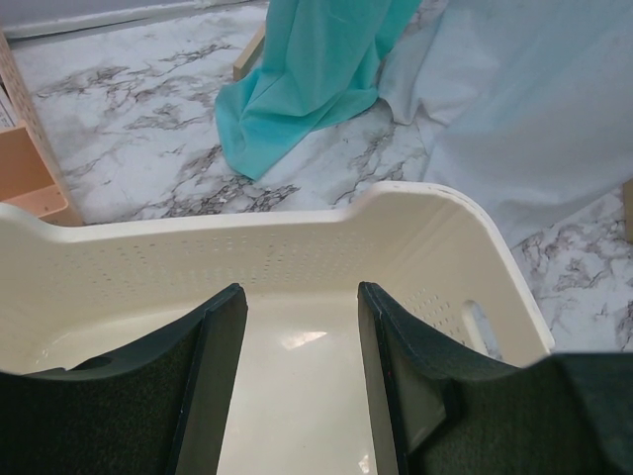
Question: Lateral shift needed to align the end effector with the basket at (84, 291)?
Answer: left by 171 mm

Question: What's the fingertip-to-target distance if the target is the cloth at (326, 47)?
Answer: 357 mm

